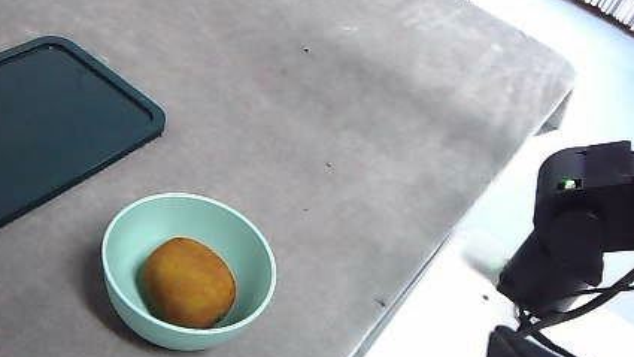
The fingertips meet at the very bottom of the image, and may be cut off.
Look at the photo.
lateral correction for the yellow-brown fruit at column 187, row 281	left
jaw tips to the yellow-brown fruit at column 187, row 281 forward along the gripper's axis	30.3 cm
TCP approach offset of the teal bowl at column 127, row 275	32.8 cm
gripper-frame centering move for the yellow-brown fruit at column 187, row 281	left: 3.7 cm, down: 15.1 cm
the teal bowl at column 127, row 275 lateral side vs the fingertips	left
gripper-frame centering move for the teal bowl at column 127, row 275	left: 8.2 cm, down: 16.0 cm
